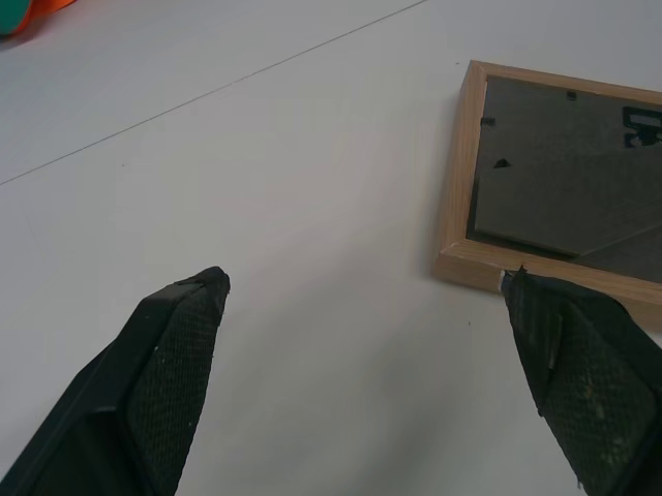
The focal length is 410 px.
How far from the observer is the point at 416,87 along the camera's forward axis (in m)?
0.218

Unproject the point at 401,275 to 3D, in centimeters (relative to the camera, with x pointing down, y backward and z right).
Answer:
(1.0, -16.4, 2.8)

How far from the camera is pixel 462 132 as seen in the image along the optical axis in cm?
18.1

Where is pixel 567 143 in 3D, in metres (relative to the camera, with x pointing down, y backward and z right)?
(-0.047, -0.177, 0.103)

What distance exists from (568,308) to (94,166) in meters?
0.207

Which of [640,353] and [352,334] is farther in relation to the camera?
[352,334]

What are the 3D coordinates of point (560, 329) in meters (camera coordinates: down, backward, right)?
(0.015, -0.075, 0.043)

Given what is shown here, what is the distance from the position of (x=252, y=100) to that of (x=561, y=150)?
0.152 meters

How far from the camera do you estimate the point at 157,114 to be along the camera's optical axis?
21.3cm

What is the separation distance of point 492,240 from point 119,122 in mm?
191

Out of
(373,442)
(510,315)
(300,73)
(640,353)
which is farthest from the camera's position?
(300,73)

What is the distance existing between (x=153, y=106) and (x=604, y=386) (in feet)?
0.747

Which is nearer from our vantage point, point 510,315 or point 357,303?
point 510,315

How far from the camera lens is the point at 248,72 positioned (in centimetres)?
22.7

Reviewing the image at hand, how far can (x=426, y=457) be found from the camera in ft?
0.407

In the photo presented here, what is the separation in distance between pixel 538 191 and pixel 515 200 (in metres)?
0.011

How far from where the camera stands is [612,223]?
152 mm

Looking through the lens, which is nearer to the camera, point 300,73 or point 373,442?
point 373,442

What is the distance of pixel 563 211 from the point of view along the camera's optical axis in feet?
0.508

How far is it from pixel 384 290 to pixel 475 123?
0.089 metres

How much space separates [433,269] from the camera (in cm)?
15.9

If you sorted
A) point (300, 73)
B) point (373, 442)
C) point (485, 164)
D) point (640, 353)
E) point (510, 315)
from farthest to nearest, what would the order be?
1. point (300, 73)
2. point (485, 164)
3. point (373, 442)
4. point (510, 315)
5. point (640, 353)

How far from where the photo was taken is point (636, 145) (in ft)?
0.574
